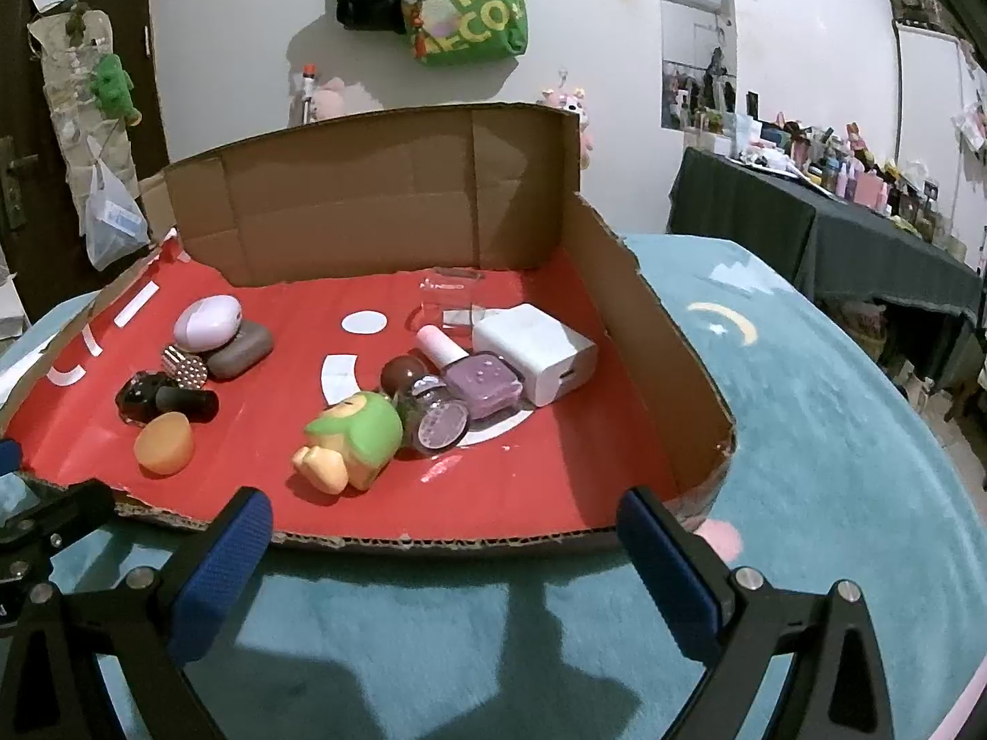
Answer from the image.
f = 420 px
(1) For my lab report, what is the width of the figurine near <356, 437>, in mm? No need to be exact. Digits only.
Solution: 34
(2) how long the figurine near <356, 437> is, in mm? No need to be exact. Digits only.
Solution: 47
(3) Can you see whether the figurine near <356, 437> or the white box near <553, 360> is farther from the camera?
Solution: white box
